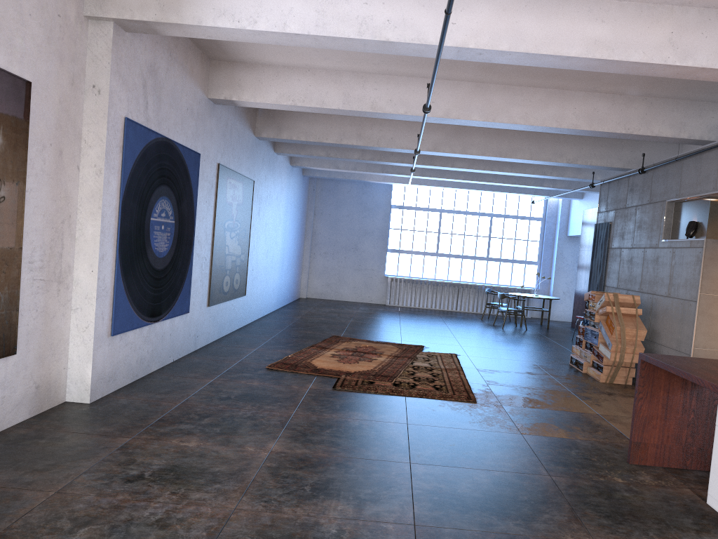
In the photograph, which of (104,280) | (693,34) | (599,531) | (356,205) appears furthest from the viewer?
(356,205)

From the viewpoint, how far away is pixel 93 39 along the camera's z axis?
18.3 feet

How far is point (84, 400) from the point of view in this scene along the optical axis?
18.8ft

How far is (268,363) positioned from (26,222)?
396cm

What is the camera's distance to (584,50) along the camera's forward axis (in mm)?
5408

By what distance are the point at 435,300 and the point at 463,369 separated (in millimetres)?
9364

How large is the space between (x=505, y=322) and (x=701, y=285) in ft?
28.4

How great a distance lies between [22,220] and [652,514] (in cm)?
513

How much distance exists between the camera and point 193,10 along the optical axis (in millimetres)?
5442

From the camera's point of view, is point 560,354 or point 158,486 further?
point 560,354

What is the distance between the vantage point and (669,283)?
877cm

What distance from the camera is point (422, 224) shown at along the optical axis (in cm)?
1867

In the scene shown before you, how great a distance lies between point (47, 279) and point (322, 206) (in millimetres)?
13546

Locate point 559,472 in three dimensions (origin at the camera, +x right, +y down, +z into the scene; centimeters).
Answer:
(140, 151, 496)

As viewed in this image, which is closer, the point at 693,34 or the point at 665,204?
the point at 693,34

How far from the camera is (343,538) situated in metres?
3.53

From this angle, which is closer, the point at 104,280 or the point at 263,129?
the point at 104,280

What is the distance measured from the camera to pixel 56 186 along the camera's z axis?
5.27 metres

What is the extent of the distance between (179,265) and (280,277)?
7.13 meters

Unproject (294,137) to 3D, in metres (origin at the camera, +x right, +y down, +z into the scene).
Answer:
(-1.64, -2.62, 11.17)

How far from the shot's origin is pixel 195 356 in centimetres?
838

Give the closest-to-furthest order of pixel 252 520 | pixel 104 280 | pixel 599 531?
pixel 252 520
pixel 599 531
pixel 104 280

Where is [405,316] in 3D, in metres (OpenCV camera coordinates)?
(0.52, 0.84, 15.86)
